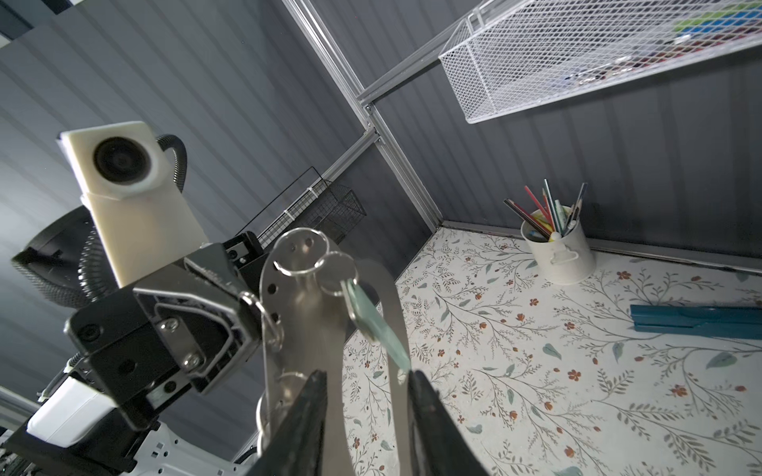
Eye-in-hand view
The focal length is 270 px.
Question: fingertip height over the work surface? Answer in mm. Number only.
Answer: 428

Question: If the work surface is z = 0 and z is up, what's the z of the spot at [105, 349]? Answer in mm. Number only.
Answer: 487

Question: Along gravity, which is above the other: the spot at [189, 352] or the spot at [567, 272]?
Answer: spot at [189, 352]

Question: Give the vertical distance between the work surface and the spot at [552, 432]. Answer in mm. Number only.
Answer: 0

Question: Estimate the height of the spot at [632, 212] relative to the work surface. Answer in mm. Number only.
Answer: 56

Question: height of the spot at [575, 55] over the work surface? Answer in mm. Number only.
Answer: 372

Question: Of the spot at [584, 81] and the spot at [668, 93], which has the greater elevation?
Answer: spot at [584, 81]

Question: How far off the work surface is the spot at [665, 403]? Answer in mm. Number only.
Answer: 0

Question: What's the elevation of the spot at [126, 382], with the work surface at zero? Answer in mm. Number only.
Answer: 469

